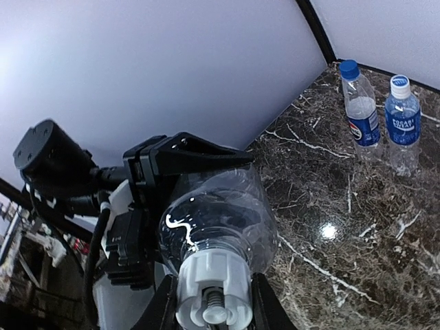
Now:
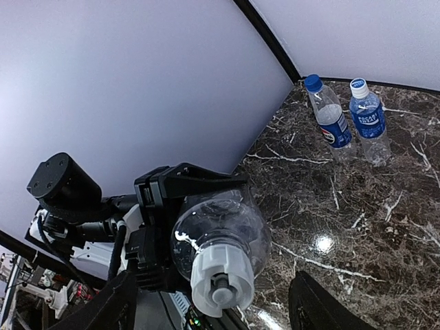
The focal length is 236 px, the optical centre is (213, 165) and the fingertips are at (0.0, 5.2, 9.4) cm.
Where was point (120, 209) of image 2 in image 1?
[111, 182]
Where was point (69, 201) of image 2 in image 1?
[52, 173]
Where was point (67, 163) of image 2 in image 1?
[51, 133]
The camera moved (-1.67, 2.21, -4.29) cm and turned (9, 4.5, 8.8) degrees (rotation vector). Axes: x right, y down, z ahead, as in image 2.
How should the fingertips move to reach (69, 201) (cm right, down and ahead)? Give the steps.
Match in image 1: (52, 173)
Lens distortion: too large to triangulate
Depth by eye ≈ 20.3 cm
Right of the camera ≈ -14.3 cm
Down from the camera ≈ 3.5 cm
Offset = (right, down, depth) - fingertips = (-14.3, 3.5, 20.3) - (0.0, 5.2, 9.4) = (-14.3, -1.7, 10.9) cm
Would the fingertips close on that exact spot? no
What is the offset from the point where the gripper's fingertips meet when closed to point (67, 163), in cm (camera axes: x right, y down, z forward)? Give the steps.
Match in image 1: (51, 133)
Lens distortion: too large to triangulate
Depth by eye ≈ 20.0 cm
Right of the camera ≈ -14.3 cm
Down from the camera ≈ -0.2 cm
Offset = (right, down, depth) - fingertips = (-14.3, -0.2, 20.0) - (0.0, 5.2, 9.4) = (-14.3, -5.4, 10.6) cm
Would the fingertips close on that exact spot? no
